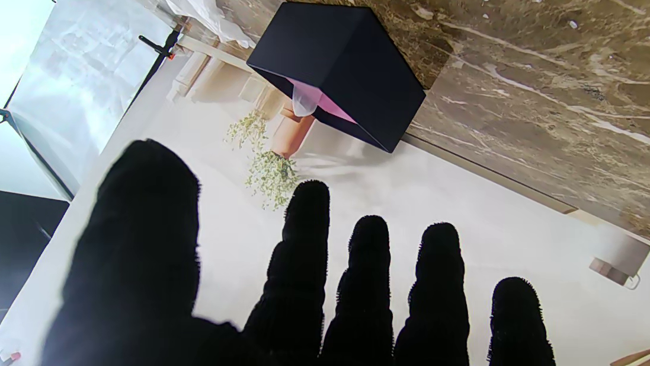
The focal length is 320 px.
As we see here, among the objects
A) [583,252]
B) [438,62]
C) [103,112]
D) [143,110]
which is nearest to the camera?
[438,62]

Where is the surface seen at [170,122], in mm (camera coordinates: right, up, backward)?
(-479, 187, -1031)

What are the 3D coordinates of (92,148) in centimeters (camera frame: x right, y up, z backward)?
(-133.9, 19.6, -191.8)

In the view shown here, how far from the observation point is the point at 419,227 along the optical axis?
1.949 ft

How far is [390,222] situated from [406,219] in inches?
1.24

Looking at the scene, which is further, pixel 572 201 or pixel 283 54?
pixel 572 201

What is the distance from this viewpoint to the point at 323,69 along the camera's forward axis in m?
0.263

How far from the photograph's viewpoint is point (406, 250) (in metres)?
0.596

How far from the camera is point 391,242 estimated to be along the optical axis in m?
0.611

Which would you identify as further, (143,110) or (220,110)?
(143,110)

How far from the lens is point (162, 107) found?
3.542ft

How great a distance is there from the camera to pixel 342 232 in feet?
2.175

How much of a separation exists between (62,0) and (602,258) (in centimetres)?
305.3

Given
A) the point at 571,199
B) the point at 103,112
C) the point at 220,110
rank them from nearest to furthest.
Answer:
the point at 571,199 → the point at 220,110 → the point at 103,112

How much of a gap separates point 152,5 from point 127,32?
1.379m

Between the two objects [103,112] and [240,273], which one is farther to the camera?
[103,112]

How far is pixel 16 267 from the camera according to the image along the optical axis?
9.123 ft

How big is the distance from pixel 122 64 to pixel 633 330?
227.7 cm

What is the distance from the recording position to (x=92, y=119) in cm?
193.3

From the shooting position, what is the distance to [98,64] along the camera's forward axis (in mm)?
1961

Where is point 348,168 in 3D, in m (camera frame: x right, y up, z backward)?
(0.052, 0.031, -0.689)

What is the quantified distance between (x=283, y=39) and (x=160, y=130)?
0.879m

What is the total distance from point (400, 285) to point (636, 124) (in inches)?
17.60
